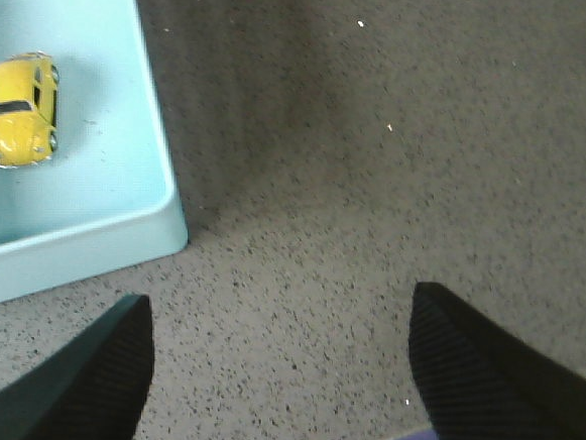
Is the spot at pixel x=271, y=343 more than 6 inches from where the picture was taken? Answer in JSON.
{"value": true}

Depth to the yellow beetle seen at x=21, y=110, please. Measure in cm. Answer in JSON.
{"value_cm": 38.7}

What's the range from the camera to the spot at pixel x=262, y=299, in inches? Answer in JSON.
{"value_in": 14.5}

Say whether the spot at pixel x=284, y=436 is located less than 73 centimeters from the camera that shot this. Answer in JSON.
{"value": true}

